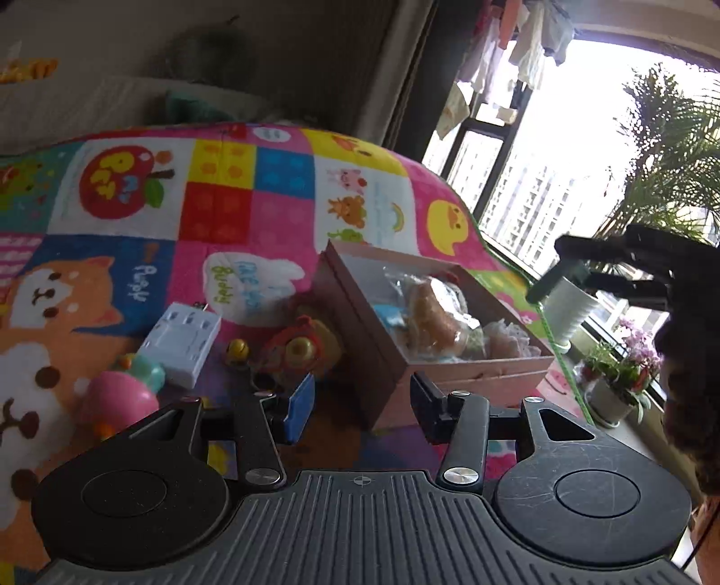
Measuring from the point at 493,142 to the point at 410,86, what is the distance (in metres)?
2.236

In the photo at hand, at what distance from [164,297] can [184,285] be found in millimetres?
31

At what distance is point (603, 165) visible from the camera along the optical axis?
1.746m

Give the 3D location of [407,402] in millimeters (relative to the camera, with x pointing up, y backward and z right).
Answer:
(-77, -237, 33)

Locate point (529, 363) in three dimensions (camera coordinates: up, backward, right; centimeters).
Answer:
(-6.2, -28.6, 15.9)

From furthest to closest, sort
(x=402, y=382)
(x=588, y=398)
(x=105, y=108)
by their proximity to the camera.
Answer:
(x=588, y=398)
(x=105, y=108)
(x=402, y=382)

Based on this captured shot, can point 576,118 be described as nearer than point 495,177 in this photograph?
Yes

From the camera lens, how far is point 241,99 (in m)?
0.942

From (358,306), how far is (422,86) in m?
1.039

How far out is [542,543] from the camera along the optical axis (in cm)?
4.0

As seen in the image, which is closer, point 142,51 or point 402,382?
point 402,382

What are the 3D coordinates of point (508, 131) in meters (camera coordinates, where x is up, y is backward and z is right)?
(1.435, -2.464, 1.271)

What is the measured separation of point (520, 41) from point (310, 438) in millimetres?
2258

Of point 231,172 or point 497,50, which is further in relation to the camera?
point 497,50

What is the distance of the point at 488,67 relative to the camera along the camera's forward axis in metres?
2.042

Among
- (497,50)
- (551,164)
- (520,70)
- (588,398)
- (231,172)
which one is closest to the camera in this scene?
(231,172)

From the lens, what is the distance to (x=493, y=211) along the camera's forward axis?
8.998 feet

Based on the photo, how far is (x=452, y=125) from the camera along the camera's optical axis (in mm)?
1508

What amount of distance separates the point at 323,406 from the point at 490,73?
2.784m

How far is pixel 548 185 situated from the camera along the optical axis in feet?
7.328

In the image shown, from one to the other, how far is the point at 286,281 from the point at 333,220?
0.553 feet

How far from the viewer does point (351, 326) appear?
289 millimetres

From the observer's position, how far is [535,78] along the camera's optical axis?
1.614 meters
